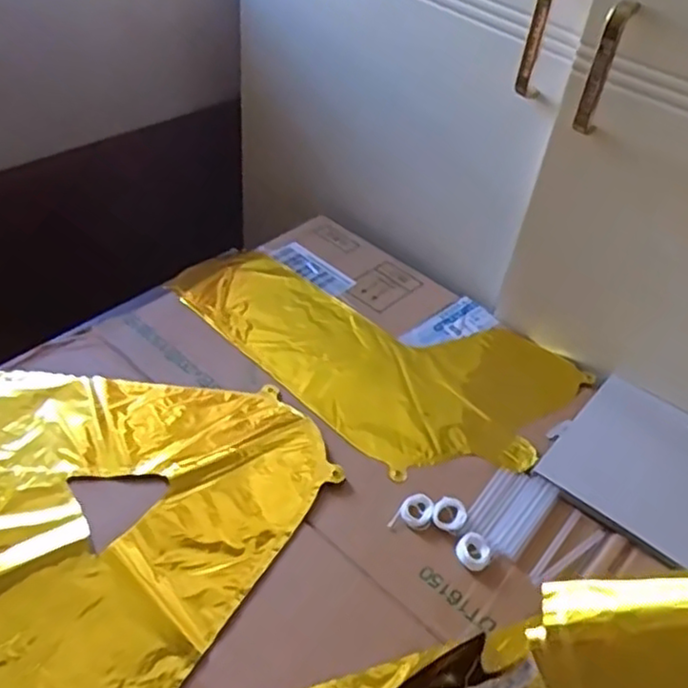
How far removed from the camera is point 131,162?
42.04 inches

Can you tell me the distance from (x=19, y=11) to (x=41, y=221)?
0.914 feet

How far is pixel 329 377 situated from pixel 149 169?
0.610 metres

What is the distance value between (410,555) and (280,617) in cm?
10.9

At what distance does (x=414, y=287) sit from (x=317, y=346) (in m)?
0.144

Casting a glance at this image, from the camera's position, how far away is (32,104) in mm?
999

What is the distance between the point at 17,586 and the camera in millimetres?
483

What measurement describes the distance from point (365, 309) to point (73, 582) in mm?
389

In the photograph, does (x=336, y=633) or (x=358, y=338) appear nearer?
(x=336, y=633)

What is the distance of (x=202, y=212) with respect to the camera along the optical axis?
3.989 ft

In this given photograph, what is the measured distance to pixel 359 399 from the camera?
63.4 centimetres

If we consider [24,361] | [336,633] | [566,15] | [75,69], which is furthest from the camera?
[75,69]

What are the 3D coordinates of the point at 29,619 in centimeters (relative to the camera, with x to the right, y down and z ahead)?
(-21.0, 18.4, 46.6)

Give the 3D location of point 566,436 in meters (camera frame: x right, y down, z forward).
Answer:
(0.200, 0.083, 0.626)

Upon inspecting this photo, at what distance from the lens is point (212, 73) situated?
122.4 centimetres

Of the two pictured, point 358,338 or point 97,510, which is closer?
point 97,510

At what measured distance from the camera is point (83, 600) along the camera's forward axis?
0.478 metres

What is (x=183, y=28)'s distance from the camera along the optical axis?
1124 mm

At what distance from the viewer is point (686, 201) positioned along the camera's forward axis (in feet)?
2.115

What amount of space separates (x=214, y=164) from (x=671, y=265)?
76.8 centimetres

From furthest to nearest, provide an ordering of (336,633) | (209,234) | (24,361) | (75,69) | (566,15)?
(209,234), (75,69), (24,361), (566,15), (336,633)

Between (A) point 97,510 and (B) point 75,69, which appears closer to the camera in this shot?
(A) point 97,510

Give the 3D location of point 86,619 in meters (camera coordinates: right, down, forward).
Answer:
(-0.174, 0.186, 0.470)
